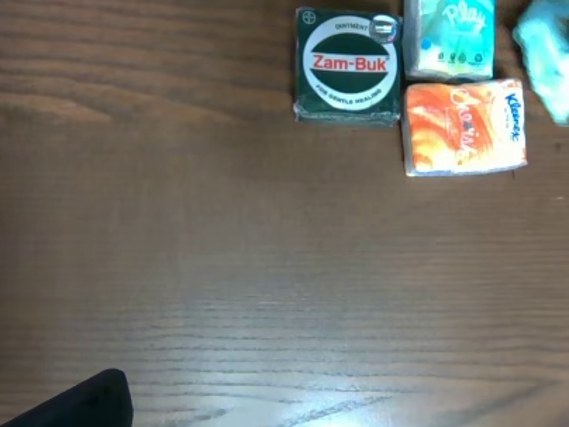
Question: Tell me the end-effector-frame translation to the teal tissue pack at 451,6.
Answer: Right by 2.3 inches, up by 3.0 inches and forward by 9.0 inches

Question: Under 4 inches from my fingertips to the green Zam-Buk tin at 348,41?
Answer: Nope

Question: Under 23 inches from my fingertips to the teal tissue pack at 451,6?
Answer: Yep

